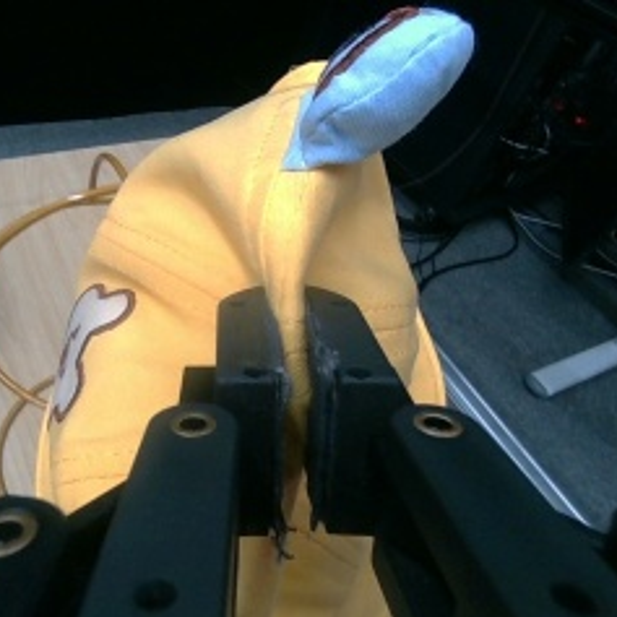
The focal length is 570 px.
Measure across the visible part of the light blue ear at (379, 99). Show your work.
Physical size ≈ 1.9 cm
Opposite edges: (337, 57), (408, 128)
Size in the image = √((408 − 337)² + (128 − 57)²) = 100 px
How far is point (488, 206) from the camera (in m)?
1.766
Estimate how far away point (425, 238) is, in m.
1.732
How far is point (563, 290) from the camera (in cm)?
169.5
